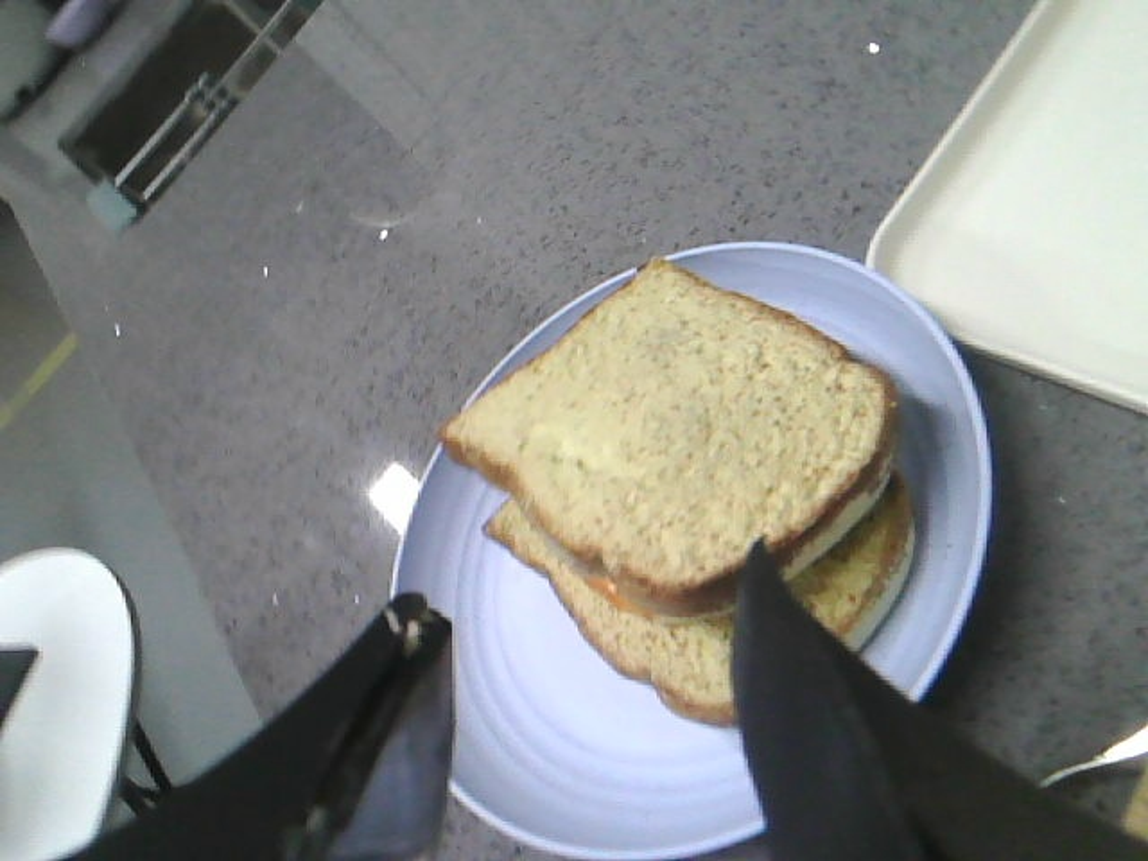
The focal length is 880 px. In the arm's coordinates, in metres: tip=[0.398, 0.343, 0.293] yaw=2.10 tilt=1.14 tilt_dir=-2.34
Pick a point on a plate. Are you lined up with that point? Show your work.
Plate: at (576, 763)
Spot straight below the gripper: below the image
Offset right in the image ~ -0.103 m
Offset up in the image ~ 0.051 m
Image right, in the arm's axes = (cos(yaw), sin(yaw)) = (cos(2.10), sin(2.10)) = (-0.505, 0.863)
Image up, in the arm's axes = (-sin(yaw), cos(yaw)) = (-0.863, -0.505)
Move = offset right * image right + offset up * image up = -0.103 * (-0.505, 0.863) + 0.051 * (-0.863, -0.505) = (0.008, -0.115) m
New position = tip + move = (0.398, 0.343) + (0.008, -0.115) = (0.406, 0.228) m
Length of the move = sqrt(0.008**2 + (-0.115)**2) = 0.115 m
Lined up (within 0.02 m)? 0.115 >= 0.02, so no
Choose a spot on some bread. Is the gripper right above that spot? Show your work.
Bread: at (691, 426)
Spot straight below the gripper: below the image
Offset right in the image ~ -0.025 m
Offset up in the image ~ 0.122 m
Image right, in the arm's axes = (cos(yaw), sin(yaw)) = (cos(2.10), sin(2.10)) = (-0.505, 0.863)
Image up, in the arm's axes = (-sin(yaw), cos(yaw)) = (-0.863, -0.505)
Move = offset right * image right + offset up * image up = -0.025 * (-0.505, 0.863) + 0.122 * (-0.863, -0.505) = (-0.093, -0.083) m
New position = tip + move = (0.398, 0.343) + (-0.093, -0.083) = (0.305, 0.260) m
Length of the move = sqrt((-0.093)**2 + (-0.083)**2) = 0.125 m
Lined up (within 0.02 m)? 0.125 >= 0.02, so no
